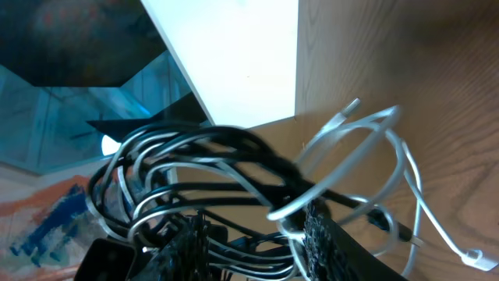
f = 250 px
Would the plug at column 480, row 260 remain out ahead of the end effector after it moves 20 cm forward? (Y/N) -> N
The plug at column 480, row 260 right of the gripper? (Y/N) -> Y
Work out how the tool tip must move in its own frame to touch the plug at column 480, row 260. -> right: 23.7 cm, then down: 14.7 cm, then forward: 11.2 cm
